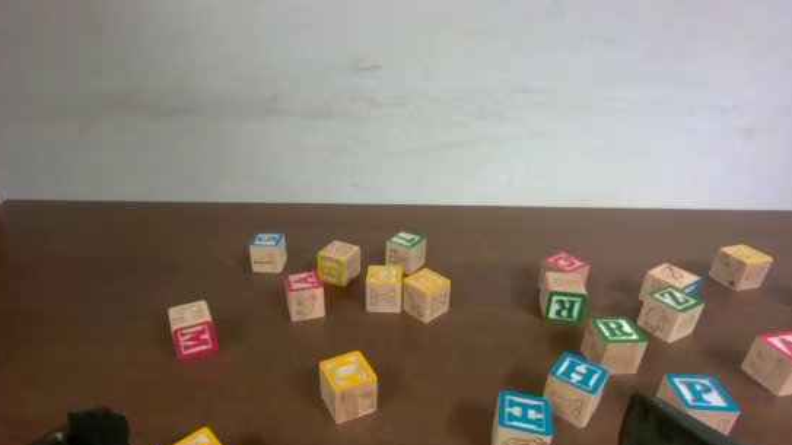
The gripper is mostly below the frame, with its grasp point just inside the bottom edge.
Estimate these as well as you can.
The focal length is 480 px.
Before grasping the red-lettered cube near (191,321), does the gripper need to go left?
Yes
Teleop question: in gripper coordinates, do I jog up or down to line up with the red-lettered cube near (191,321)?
Down
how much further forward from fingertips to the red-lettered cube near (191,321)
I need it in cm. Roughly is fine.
Approximately 23 cm
